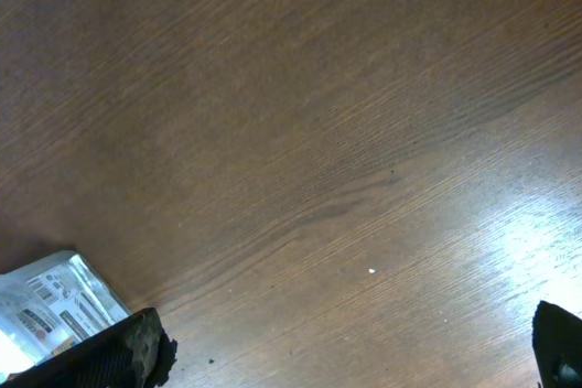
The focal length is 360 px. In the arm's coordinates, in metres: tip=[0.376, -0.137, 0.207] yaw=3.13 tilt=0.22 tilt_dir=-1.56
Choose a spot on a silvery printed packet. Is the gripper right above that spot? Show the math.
Silvery printed packet: at (45, 303)
Going straight down, the gripper lands at: (337, 186)
Gap right in the image ≈ -0.213 m
Gap up in the image ≈ -0.076 m
Image right, in the arm's axes = (cos(yaw), sin(yaw)) = (cos(3.13), sin(3.13)) = (-1.000, 0.012)
Image up, in the arm's axes = (-sin(yaw), cos(yaw)) = (-0.012, -1.000)
Move = gap right * image right + gap up * image up = -0.213 * (-1.000, 0.012) + (-0.076) * (-0.012, -1.000) = (0.214, 0.073) m
Target = tip + move = (0.376, -0.137) + (0.214, 0.073) = (0.590, -0.064) m
Distance to move = sqrt(0.214^2 + 0.073^2) = 0.226 m
Lined up (within 0.02 m)? 0.226 >= 0.02, so no
